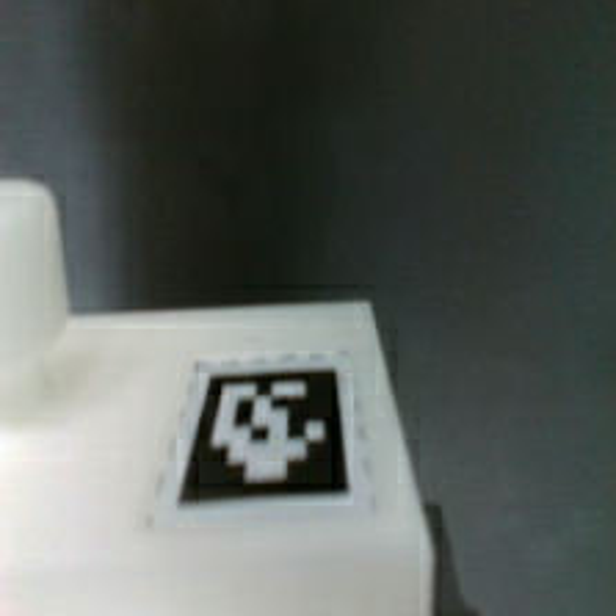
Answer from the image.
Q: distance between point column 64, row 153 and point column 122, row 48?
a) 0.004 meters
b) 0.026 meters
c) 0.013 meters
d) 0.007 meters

b

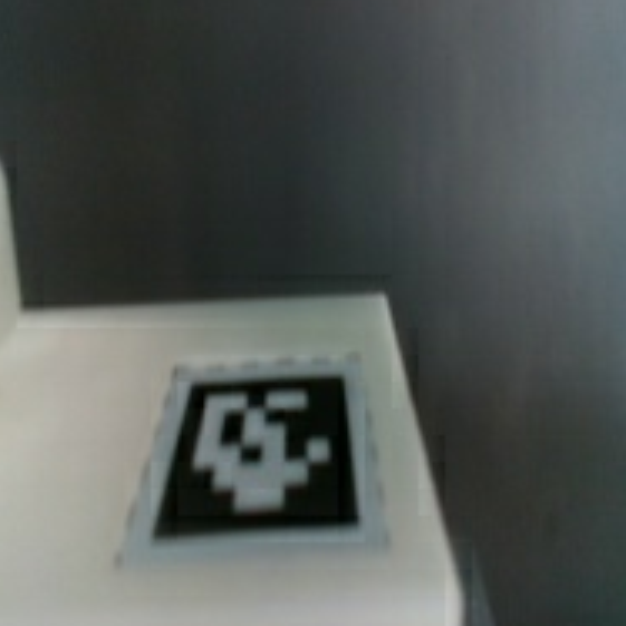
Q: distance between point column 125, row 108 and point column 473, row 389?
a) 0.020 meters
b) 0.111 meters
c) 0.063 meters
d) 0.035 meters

b

